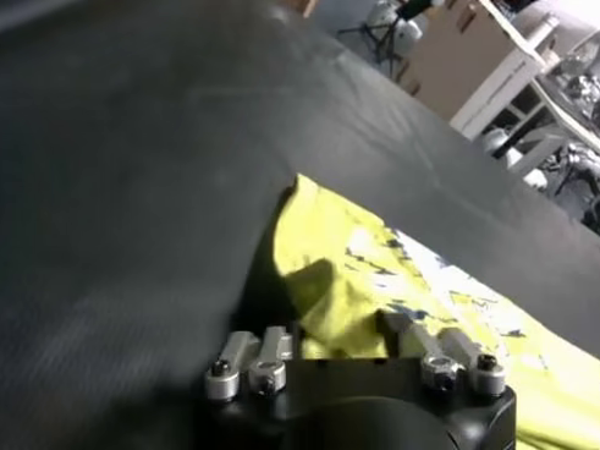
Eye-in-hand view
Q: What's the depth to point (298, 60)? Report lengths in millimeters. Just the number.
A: 454
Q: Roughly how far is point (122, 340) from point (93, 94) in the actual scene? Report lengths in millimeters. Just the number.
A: 163
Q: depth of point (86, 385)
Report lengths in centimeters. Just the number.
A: 16.4
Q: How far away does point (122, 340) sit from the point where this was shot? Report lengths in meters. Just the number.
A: 0.180
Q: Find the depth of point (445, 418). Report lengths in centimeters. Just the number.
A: 13.5
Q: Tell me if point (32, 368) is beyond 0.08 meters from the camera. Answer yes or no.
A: yes
